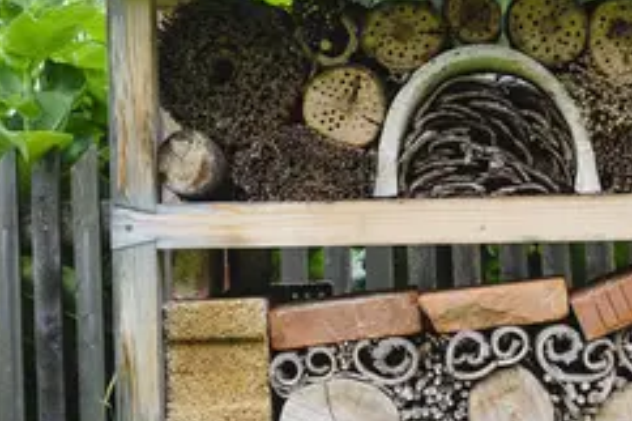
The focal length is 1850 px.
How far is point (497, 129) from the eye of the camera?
5339 millimetres

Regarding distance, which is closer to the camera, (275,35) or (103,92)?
(275,35)

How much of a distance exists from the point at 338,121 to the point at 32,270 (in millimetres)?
1398

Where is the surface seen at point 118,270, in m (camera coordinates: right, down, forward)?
(-0.56, 0.17, 5.25)

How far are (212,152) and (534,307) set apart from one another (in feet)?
3.28

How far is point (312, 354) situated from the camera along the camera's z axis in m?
5.30

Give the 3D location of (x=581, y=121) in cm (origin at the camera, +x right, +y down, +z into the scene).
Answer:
(73, -24, 515)

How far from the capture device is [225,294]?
582 centimetres

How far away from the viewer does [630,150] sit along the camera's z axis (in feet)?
17.2

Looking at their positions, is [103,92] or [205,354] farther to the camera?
[103,92]

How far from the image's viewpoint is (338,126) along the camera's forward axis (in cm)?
527

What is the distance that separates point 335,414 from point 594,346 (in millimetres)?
750

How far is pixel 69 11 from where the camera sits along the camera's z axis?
20.1 ft

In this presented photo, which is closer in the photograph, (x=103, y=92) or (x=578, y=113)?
(x=578, y=113)

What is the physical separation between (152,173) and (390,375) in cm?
88

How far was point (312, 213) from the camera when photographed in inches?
201

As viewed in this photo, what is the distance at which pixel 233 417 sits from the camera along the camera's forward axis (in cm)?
524

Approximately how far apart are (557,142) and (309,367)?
3.10ft

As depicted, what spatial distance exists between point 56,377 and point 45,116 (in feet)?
2.93

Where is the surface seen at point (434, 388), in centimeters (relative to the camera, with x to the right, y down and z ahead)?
(34, 50, 527)

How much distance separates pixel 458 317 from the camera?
5.24 m
